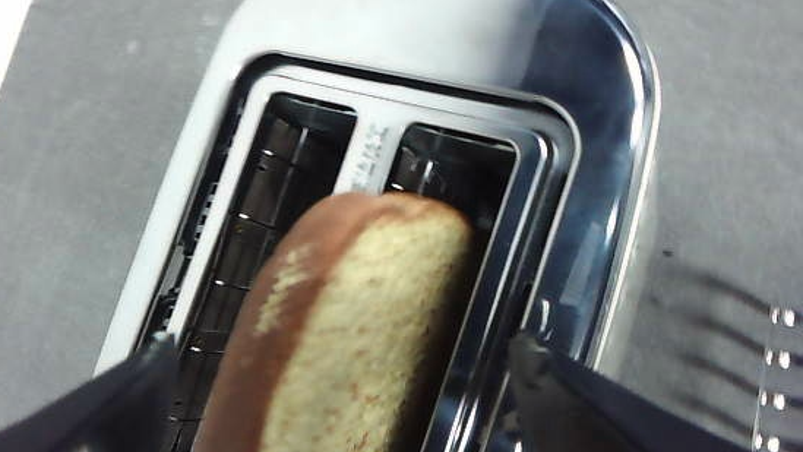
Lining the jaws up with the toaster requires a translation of 4.2 cm right and 4.0 cm up.
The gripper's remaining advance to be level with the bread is 3.2 cm.
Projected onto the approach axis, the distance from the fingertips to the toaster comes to 8.3 cm.
